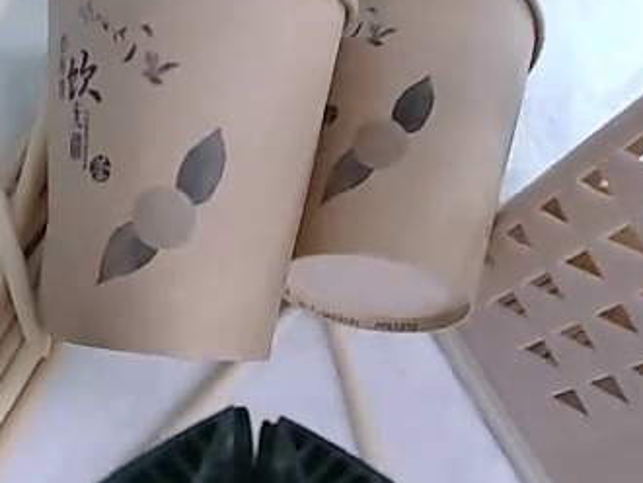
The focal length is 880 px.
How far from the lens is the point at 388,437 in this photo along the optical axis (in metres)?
0.252

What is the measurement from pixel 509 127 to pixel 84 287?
11.4 centimetres

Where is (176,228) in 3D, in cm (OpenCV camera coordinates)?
(-2.9, -0.2, 17.6)

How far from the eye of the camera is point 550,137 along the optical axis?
1.101ft

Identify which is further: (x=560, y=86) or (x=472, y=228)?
(x=560, y=86)

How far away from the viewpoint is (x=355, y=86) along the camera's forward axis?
0.214 metres

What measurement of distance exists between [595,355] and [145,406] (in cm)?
12.0

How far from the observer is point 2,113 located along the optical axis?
0.245 meters

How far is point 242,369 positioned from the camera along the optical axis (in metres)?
0.244

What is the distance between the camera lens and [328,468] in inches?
4.57

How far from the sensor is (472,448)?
26.3 cm

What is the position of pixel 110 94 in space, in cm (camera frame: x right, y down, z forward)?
(-4.2, -2.9, 17.7)

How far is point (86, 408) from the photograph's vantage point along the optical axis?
22.1 centimetres

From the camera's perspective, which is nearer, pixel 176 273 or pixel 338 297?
pixel 176 273

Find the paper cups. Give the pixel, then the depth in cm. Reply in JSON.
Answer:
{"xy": [184, 143], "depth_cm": 17.5}

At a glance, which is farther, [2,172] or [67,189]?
[2,172]

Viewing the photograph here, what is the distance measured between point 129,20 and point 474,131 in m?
0.085

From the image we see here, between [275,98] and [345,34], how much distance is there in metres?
0.040
